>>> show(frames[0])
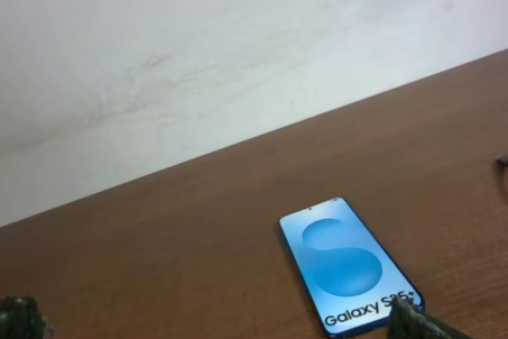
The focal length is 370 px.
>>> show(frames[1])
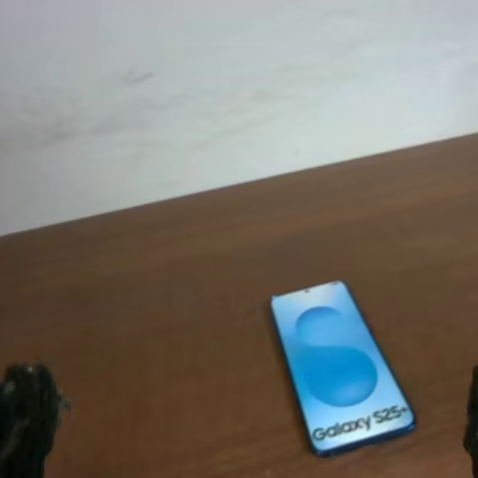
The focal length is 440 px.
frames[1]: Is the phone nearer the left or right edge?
right
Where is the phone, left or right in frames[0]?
right
